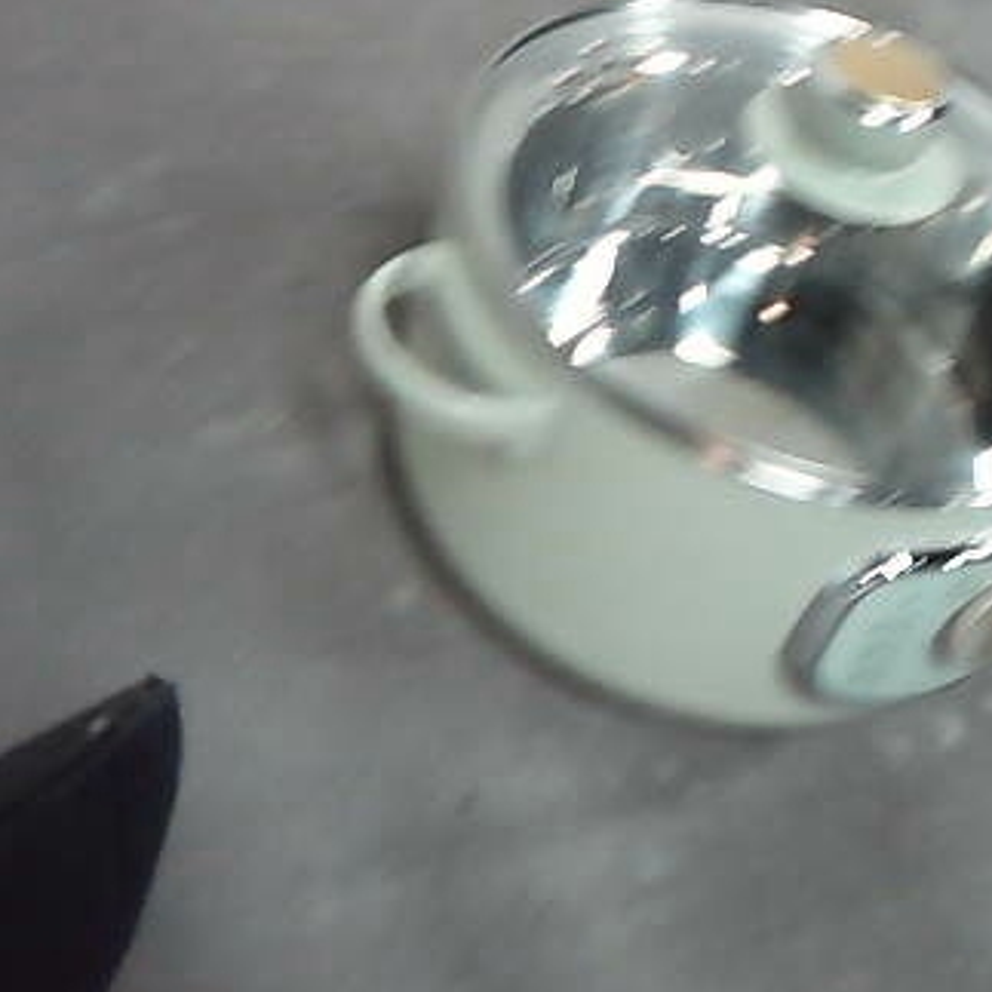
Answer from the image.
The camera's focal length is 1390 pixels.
How close are the fingertips to the lid at column 744, row 324, distance-wise? Answer in cm. Roughly is fine. Answer in a sentence.
=> The straight-line distance between the gripper tips and the lid at column 744, row 324 is 44 cm.
